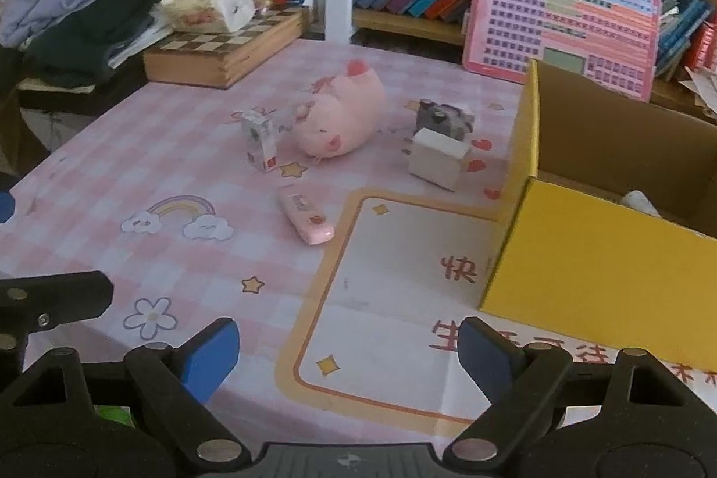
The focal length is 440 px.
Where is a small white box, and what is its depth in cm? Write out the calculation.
Pixel: (439, 157)
Endpoints: (412, 147), (462, 168)
Apparent size = sqrt((462 - 412)**2 + (168 - 147)**2) = 54 px
Real size ~ 5.1 cm
Depth = focal length * real size / apparent size = 440 * 5.1 / 54 = 41.6 cm
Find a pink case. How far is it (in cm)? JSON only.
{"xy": [307, 218], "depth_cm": 33.8}
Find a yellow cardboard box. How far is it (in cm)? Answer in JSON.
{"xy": [695, 286], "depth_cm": 20.9}
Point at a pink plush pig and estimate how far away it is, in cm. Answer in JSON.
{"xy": [342, 116], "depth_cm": 39.9}
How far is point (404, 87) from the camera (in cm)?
57.3
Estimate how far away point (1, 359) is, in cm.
8.2
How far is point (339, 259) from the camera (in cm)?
33.5
